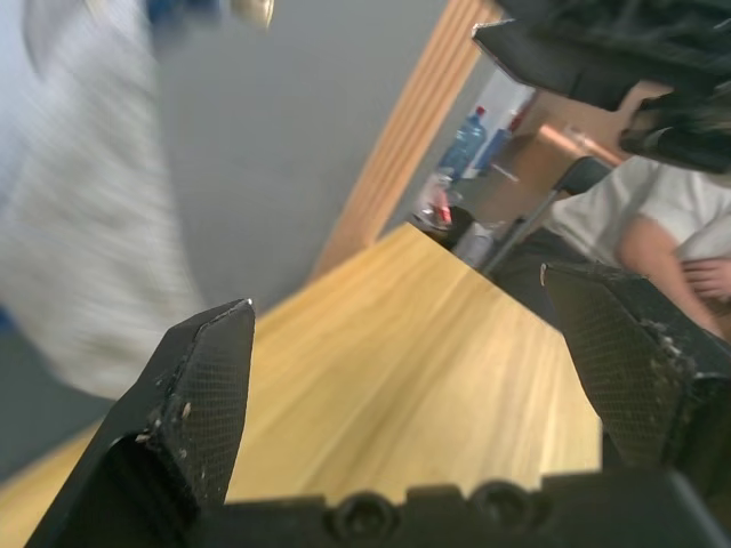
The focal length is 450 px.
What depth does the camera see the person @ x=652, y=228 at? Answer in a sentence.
The camera is separated from the person @ x=652, y=228 by 93.5 centimeters.
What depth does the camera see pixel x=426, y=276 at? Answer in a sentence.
The camera is separated from pixel x=426, y=276 by 49.4 centimeters.
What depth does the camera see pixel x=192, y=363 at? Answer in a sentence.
The camera is separated from pixel x=192, y=363 by 7.2 centimeters.
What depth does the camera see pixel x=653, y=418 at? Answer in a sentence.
The camera is separated from pixel x=653, y=418 by 7.0 centimeters.
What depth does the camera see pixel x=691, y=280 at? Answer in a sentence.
The camera is separated from pixel x=691, y=280 by 91.4 centimeters.
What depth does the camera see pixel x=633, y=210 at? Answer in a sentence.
The camera is separated from pixel x=633, y=210 by 96.4 centimeters.
